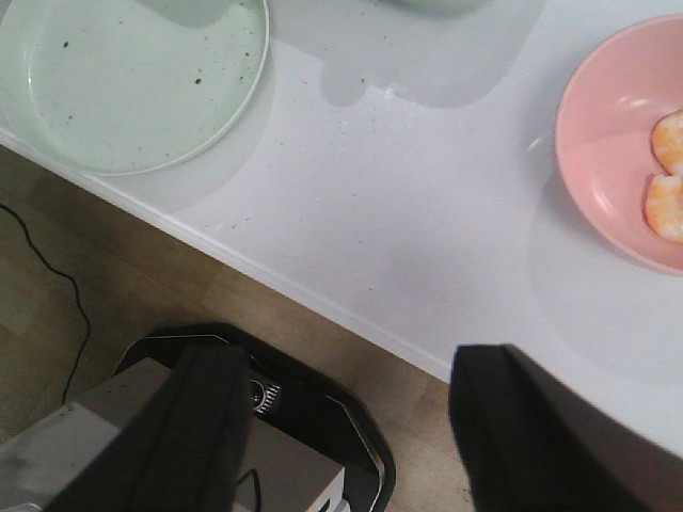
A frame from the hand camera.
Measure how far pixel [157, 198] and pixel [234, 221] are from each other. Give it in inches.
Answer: 2.1 in
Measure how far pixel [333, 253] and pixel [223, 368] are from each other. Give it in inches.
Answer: 8.8 in
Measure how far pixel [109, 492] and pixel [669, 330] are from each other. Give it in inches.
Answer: 12.1 in
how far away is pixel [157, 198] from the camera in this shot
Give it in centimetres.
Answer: 34.1 cm
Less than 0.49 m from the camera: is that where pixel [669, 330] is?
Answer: yes
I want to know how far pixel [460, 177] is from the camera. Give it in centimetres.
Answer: 32.3 cm
